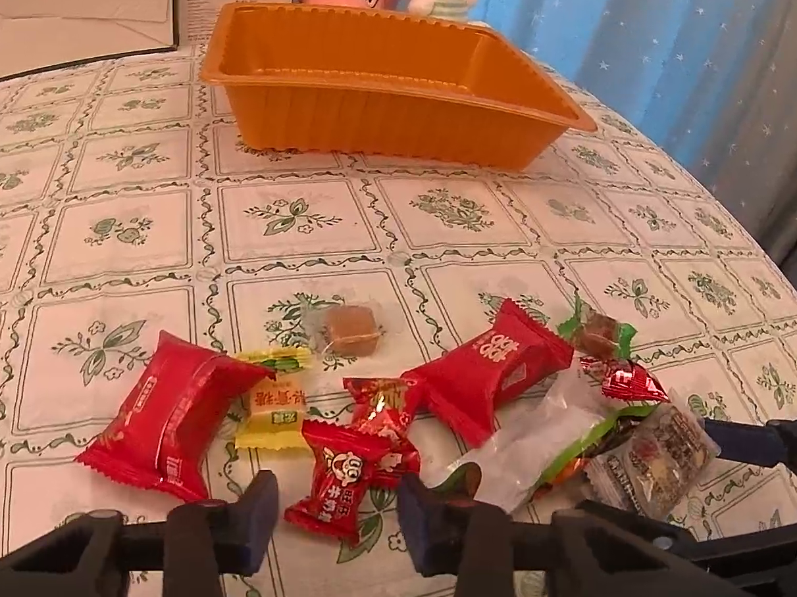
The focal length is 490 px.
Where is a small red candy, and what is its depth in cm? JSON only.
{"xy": [386, 402], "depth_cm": 18.1}
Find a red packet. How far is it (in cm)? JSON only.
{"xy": [163, 429], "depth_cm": 15.5}
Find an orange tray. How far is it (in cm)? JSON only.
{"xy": [456, 111], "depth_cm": 28.2}
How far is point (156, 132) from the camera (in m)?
0.33
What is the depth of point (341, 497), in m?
0.16
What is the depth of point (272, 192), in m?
0.29
